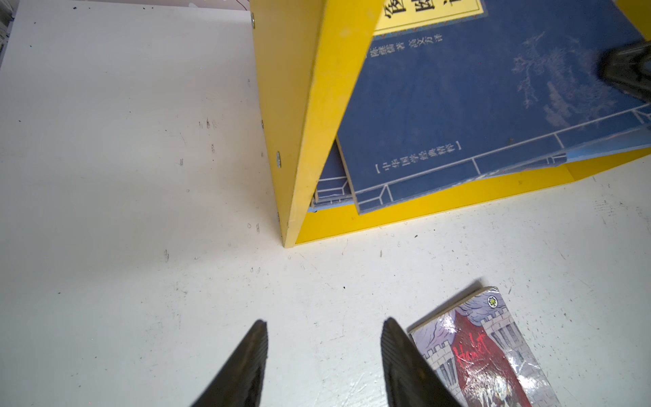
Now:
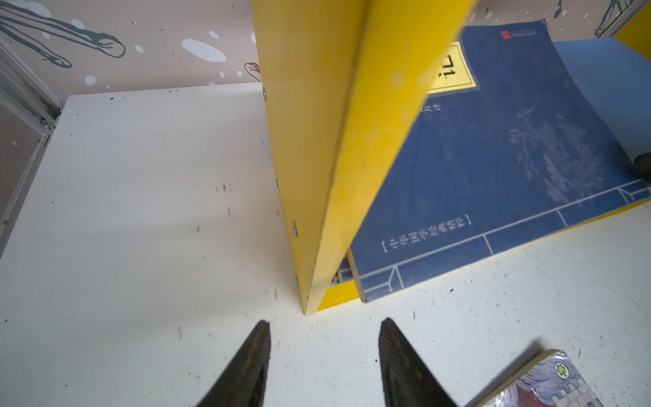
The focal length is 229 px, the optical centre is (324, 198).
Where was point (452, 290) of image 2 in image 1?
[416, 236]
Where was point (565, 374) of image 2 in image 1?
[494, 305]
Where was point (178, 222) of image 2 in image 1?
[160, 154]
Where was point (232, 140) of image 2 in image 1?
[215, 74]
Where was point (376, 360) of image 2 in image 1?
[345, 287]
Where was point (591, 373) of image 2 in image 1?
[514, 305]
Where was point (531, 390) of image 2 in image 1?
[466, 314]
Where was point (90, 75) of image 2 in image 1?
out of view
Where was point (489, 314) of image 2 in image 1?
[444, 258]
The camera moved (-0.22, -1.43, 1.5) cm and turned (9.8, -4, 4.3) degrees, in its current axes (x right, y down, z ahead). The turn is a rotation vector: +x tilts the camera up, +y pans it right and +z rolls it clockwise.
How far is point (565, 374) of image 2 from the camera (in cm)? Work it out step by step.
Match in image 1: (494, 305)
Lens distortion: small, but non-square pixels can throw off triangulation
Depth ~ 23.2 cm
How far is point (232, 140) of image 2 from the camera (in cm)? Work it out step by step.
Match in image 1: (215, 74)
Lens distortion: small, but non-square pixels can throw off triangulation
Depth ~ 35.9 cm
